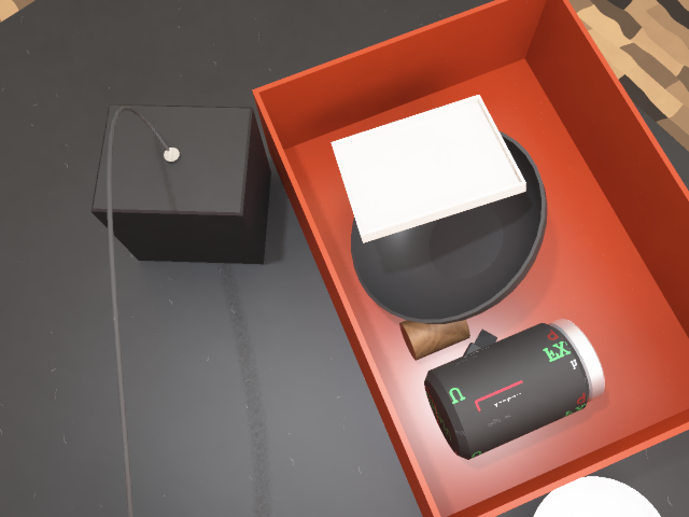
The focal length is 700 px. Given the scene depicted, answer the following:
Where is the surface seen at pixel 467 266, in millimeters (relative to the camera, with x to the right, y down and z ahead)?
(115, 8, 650)

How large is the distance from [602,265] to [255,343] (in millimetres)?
345

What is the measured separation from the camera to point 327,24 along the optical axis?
779 mm

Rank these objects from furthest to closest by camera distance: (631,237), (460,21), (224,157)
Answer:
1. (631,237)
2. (460,21)
3. (224,157)

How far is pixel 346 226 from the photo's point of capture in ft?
2.291

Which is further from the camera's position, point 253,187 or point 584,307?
point 584,307

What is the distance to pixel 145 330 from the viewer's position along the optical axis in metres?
0.673

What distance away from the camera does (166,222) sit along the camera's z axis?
0.590 m

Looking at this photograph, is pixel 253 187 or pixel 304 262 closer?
pixel 253 187

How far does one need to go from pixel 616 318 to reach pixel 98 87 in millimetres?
589

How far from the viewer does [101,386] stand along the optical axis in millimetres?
657

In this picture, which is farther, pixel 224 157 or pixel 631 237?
pixel 631 237

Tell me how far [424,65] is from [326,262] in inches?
9.72

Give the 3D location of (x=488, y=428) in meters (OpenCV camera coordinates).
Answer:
(0.114, 0.134, 0.550)

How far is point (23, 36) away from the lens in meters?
0.785

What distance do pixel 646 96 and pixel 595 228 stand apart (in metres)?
1.267

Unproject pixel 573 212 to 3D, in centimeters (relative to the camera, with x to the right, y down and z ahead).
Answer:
(22.9, -4.6, 69.7)

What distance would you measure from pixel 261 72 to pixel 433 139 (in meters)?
0.240

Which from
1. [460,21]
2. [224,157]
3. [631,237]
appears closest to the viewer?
[224,157]

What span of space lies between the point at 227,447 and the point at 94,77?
1.407 feet

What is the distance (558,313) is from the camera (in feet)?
2.179

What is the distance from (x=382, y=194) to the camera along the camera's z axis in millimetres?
601

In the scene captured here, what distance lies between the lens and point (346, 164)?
62.8 cm
